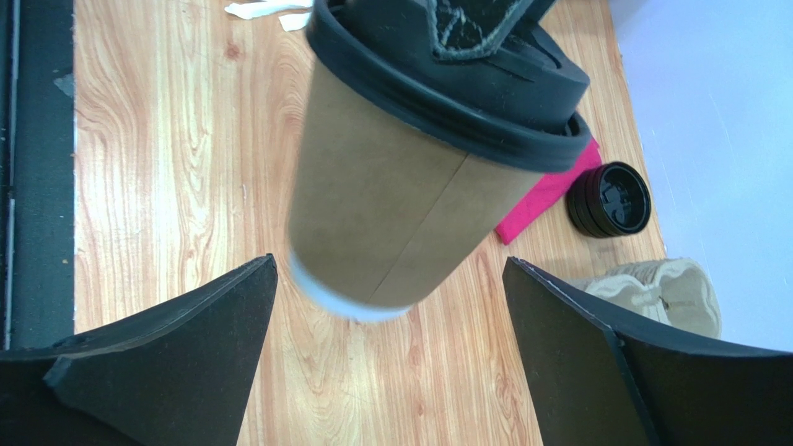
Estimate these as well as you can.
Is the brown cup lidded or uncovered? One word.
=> Lidded
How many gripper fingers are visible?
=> Two fingers
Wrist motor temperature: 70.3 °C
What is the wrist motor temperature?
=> The wrist motor temperature is 70.3 °C.
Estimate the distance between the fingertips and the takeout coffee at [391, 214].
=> Approx. 0.041 m.
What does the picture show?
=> A brown paper cup with a black lid is between two dark gripper fingers above a wood-grain surface, with a pink item, stacked black lids and pale cups nearby.
